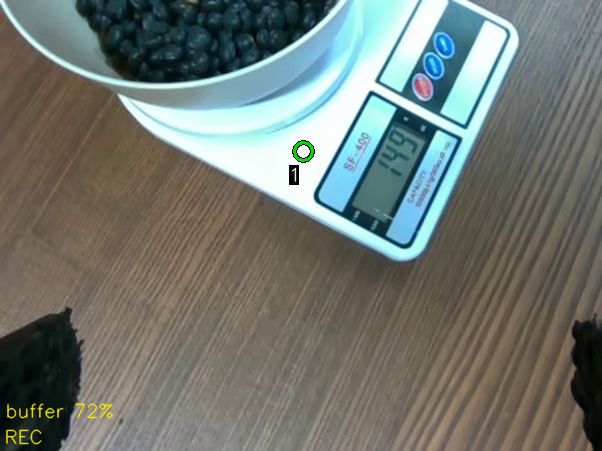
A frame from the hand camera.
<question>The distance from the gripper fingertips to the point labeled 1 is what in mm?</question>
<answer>Roughly 186 mm</answer>
